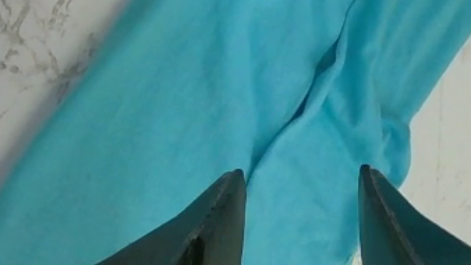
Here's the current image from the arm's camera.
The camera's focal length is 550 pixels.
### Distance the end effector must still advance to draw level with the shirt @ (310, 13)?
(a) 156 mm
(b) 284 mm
a

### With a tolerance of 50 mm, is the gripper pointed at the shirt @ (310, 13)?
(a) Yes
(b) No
b

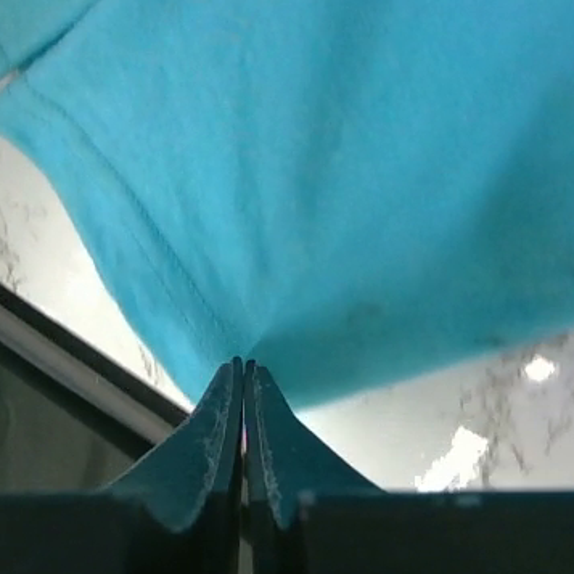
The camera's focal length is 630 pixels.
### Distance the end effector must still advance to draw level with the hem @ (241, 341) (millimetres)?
13 mm.

